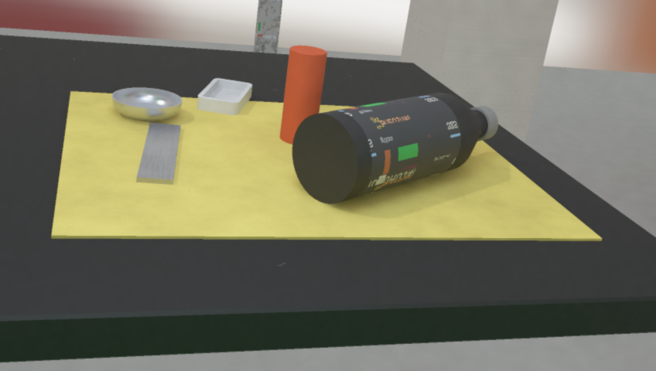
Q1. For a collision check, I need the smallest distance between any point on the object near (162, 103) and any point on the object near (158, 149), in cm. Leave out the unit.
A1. 0.5

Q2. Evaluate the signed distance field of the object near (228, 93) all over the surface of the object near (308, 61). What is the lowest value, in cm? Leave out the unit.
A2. 6.0

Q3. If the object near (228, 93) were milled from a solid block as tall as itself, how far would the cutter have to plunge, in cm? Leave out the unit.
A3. 0.8

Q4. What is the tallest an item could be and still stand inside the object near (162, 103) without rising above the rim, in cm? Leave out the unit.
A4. 1.2

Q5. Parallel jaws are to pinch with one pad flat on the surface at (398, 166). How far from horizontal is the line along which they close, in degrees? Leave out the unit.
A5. 4

